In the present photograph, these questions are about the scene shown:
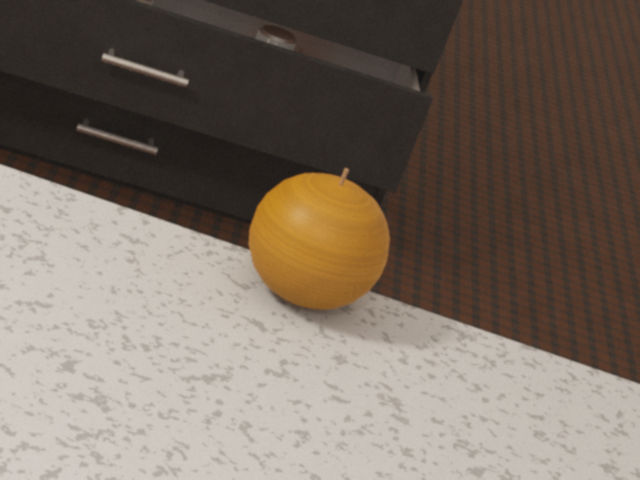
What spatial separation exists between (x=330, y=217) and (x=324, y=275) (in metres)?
0.032

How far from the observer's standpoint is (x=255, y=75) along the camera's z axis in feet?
8.331

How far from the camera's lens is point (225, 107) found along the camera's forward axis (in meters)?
2.558

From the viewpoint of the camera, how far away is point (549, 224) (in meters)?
3.180

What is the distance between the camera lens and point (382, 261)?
1.103 meters

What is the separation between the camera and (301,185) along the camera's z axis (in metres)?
1.095

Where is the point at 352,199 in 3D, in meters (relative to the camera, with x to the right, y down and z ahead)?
(0.018, -0.023, 1.093)

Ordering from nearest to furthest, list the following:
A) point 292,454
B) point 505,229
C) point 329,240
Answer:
point 292,454 < point 329,240 < point 505,229

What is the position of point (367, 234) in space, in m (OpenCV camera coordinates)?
(0.026, -0.003, 1.087)

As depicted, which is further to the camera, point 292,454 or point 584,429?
point 584,429

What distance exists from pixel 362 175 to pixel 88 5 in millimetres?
427

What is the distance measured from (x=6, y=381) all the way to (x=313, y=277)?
209mm

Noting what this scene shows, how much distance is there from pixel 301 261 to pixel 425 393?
10.0 centimetres

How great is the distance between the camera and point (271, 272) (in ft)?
3.583

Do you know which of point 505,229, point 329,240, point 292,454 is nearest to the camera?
point 292,454

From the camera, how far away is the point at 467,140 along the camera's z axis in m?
3.398

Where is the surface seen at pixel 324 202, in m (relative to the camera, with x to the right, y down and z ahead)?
(0.002, -0.021, 1.084)

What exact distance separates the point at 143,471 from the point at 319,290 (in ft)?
0.685

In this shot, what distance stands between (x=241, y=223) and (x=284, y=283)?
169.4cm

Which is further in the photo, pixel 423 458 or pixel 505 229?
pixel 505 229

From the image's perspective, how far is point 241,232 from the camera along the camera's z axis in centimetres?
275.5

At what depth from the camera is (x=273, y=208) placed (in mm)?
1092

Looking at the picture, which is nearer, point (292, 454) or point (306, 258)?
point (292, 454)
